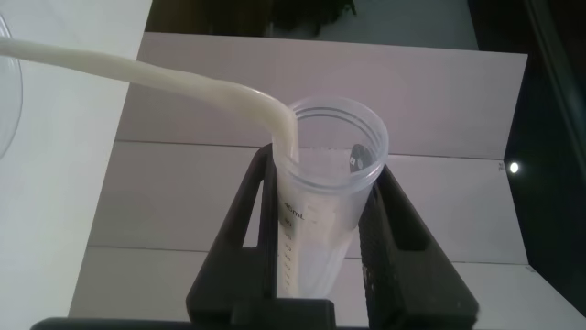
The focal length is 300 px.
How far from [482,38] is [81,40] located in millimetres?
4241

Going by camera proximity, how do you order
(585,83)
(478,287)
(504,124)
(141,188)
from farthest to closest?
(585,83)
(504,124)
(141,188)
(478,287)

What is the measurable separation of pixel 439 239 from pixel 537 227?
2447 millimetres

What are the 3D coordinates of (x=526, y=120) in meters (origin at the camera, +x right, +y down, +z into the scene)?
(2.358, -0.474, 2.934)

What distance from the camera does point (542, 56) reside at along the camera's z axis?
109.44 inches

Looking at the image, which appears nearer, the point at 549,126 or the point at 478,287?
the point at 478,287

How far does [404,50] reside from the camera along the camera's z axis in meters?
1.066

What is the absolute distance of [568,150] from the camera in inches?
99.96

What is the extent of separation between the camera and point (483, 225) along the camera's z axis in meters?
1.098

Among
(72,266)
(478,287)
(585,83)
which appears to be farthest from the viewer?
(585,83)

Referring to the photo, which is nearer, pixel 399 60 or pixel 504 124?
pixel 399 60

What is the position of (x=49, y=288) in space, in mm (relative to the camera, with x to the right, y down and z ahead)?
(-197, 98, 240)

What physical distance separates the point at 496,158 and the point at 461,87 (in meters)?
0.346

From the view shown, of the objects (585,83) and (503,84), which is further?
(585,83)

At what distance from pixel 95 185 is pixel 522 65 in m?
1.367

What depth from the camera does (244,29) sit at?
11.265 feet

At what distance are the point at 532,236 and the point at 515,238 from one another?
2.248 m

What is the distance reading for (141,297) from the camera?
2.679ft

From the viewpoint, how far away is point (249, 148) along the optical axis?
1.138 metres

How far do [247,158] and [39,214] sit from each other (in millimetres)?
899

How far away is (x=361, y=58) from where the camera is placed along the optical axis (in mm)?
1071

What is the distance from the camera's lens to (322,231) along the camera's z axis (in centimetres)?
10.7

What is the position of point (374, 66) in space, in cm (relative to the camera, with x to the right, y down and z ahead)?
(30.7, -37.0, 108.0)
